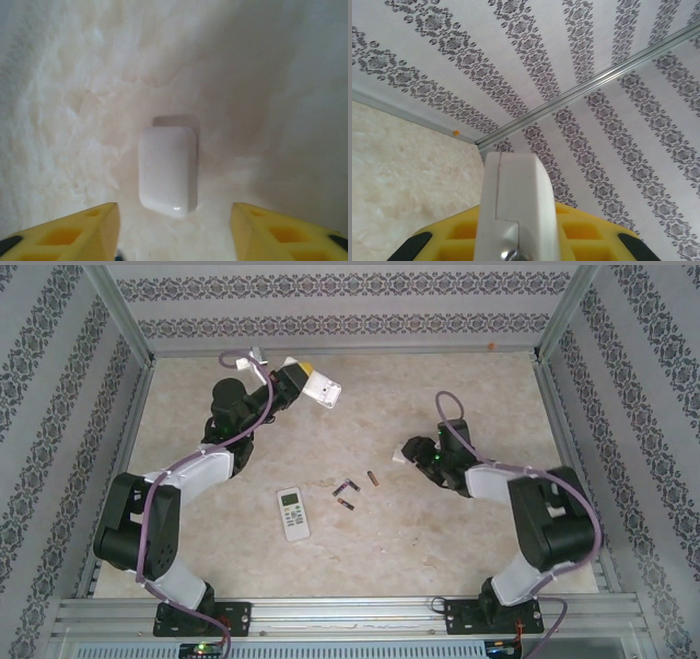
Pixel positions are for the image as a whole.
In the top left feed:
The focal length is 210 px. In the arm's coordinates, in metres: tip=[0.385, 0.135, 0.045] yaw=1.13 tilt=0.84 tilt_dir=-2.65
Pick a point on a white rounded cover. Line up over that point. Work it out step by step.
White rounded cover: at (167, 168)
Spot straight below the gripper: (213, 197)
Error right in the picture ≈ -0.025 m
Error up in the picture ≈ 0.015 m
Picture right, in the arm's axes = (cos(yaw), sin(yaw)) = (cos(1.13), sin(1.13)) = (0.427, 0.904)
Picture up, in the arm's axes = (-sin(yaw), cos(yaw)) = (-0.904, 0.427)
Move = error right × picture right + error up × picture up = -0.025 × (0.427, 0.904) + 0.015 × (-0.904, 0.427) = (-0.024, -0.016) m
Goal = tip + move = (0.385, 0.135) + (-0.024, -0.016) = (0.361, 0.119) m
Length of the move = √((-0.024)² + (-0.016)²) = 0.029 m
Lined up to begin with (within 0.02 m)? 0.029 ≥ 0.02, so no
